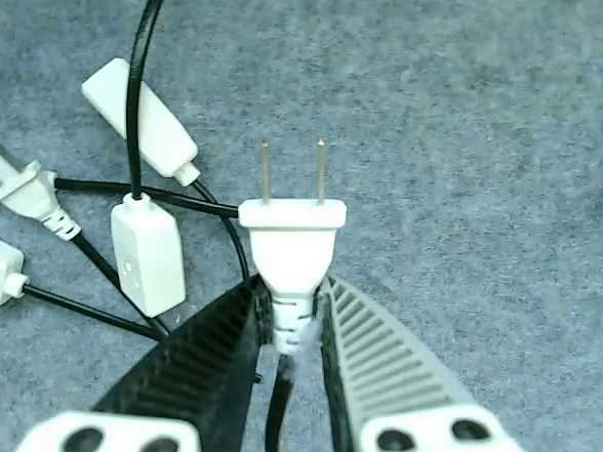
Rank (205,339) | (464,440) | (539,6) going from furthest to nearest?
(539,6) → (205,339) → (464,440)

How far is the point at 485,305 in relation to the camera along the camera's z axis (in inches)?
9.18

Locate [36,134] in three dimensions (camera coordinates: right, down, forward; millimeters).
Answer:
(-125, -43, 220)

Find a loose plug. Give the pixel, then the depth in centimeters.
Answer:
(22, 185), 20.9 centimeters

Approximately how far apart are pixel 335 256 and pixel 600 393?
160 mm

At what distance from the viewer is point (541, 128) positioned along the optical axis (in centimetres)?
20.3

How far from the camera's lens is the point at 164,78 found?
0.675ft

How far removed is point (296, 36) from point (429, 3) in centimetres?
5.6

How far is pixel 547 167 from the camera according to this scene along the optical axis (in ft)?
0.684

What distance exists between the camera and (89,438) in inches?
2.88

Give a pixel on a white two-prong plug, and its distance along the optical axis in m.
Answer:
[291,230], 0.116 m

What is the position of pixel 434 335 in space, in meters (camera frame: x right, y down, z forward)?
(0.069, 0.057, 0.240)

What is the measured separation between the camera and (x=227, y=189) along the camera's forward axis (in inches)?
8.69

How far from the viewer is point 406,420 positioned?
0.253ft

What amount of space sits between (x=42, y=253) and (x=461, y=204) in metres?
0.210

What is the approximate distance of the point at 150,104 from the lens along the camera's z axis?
0.185m

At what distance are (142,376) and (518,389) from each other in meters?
0.224

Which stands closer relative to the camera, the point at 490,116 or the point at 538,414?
the point at 490,116

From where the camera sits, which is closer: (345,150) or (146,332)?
(345,150)
